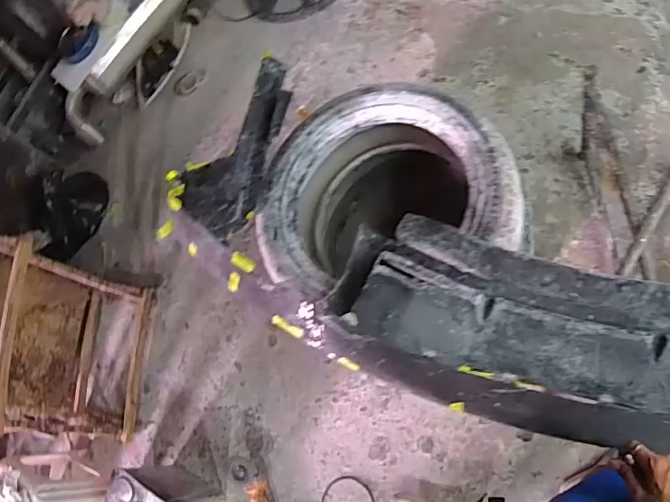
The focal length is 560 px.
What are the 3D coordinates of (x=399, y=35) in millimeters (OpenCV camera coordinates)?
(211, -771, 1881)

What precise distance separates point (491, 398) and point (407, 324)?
263mm

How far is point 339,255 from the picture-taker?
165.7cm

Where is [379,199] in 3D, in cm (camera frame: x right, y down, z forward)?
(14.2, -16.5, 177.1)

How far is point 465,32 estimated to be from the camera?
5.837 ft

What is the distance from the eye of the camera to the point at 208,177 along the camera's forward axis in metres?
1.23

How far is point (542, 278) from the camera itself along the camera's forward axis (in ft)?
3.21

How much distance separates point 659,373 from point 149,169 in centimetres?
196.2

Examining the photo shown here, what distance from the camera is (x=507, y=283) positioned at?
39.77 inches

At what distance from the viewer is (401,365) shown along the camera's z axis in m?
0.85

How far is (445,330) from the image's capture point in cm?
100.8

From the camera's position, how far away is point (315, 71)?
77.84 inches

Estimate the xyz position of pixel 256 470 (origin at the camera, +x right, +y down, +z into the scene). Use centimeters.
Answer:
(-26.1, 65.4, 156.9)

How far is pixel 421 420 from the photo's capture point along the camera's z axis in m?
1.50

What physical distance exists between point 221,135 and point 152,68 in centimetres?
49.4
